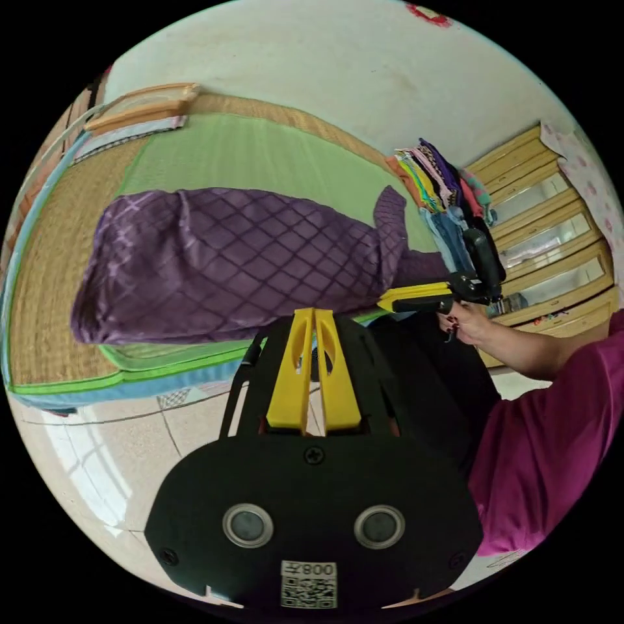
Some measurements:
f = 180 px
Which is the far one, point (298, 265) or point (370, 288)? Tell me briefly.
Probably point (370, 288).
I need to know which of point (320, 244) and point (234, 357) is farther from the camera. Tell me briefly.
Point (320, 244).
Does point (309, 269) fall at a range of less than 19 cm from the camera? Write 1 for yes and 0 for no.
0
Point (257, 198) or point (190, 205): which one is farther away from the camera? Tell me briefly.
Point (257, 198) is farther.
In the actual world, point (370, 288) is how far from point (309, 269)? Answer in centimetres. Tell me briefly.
I get 18.1 cm.
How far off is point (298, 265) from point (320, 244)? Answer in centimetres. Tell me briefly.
I'd say 9.4 cm.
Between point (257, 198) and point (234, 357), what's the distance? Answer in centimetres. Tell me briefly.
Around 33.6 cm.
